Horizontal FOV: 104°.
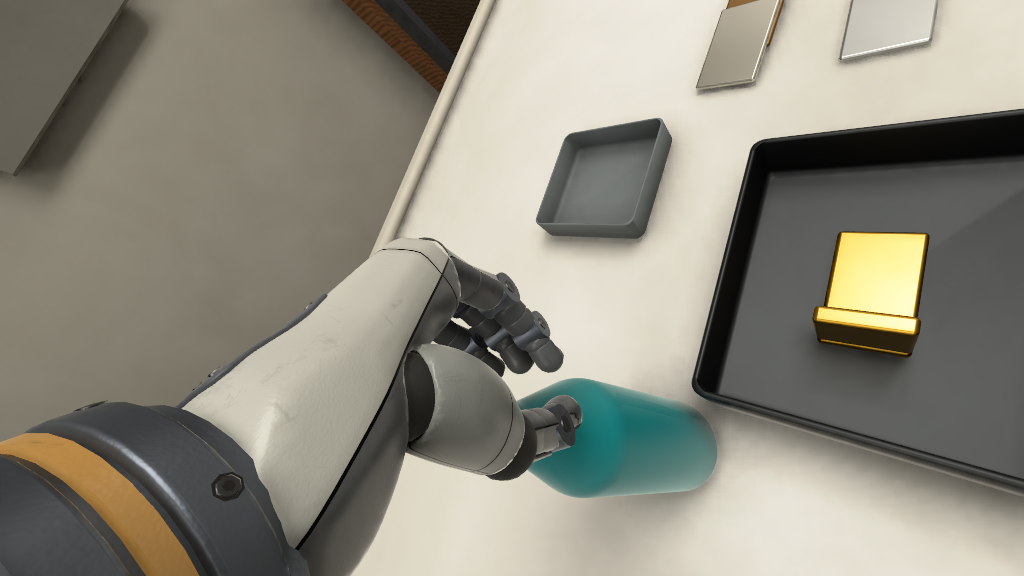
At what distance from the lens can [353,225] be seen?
5.525 ft

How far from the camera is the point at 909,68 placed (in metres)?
0.331

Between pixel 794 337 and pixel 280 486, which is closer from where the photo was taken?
pixel 280 486

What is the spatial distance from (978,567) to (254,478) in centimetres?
36.0

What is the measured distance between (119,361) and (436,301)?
1617 millimetres

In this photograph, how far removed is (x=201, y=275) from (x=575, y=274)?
1406mm

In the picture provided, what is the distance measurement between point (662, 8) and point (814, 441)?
547mm

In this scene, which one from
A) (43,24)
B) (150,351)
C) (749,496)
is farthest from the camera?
(150,351)

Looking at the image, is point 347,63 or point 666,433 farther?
point 347,63

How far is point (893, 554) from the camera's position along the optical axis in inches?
9.54

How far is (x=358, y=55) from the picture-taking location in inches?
63.65

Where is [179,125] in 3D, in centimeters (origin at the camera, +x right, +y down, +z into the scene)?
(-103.6, -50.6, 125.1)

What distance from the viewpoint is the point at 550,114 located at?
23.87 inches

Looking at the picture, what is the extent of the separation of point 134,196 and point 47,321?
405 millimetres

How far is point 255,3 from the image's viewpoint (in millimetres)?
1354

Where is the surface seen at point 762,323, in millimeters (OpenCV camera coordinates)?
(203, 29, 326)

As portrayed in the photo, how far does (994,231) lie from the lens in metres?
0.262

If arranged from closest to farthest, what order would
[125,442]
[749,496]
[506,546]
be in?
[125,442], [749,496], [506,546]

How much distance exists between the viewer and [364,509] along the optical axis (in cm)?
7.4

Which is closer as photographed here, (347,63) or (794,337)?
(794,337)

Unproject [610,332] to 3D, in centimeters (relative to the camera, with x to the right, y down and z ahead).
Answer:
(10.1, 4.6, 41.2)

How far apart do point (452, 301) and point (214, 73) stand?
65.23 inches

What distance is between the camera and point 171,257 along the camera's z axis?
127.5 centimetres
